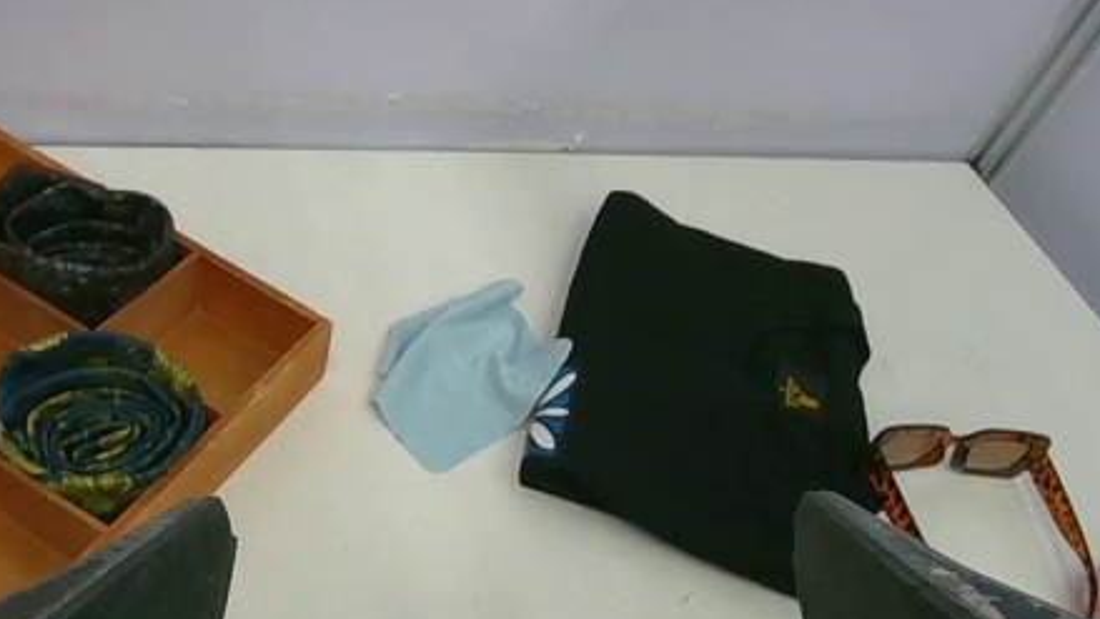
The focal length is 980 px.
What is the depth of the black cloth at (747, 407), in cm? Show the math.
Physical size ≈ 20.5 cm
Opposite edges: (572, 343), (866, 451)
Apparent size = √((866 − 572)² + (451 − 343)²) = 313 px
Depth = focal length × physical size ÷ apparent size = 980 × 20.5 ÷ 313 = 64.2 cm
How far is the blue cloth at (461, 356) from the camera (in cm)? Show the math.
Physical size ≈ 9.4 cm
Opposite edges: (434, 310), (508, 435)
Apparent size = √((508 − 434)² + (435 − 310)²) = 145 px
Depth = focal length × physical size ÷ apparent size = 980 × 9.4 ÷ 145 = 63.5 cm
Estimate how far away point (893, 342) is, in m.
0.74
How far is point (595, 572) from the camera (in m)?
0.54
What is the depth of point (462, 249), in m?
0.68
